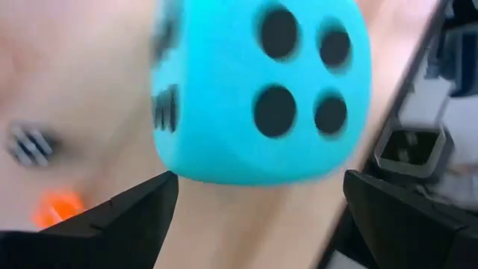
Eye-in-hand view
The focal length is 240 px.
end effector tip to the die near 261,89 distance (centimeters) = 5
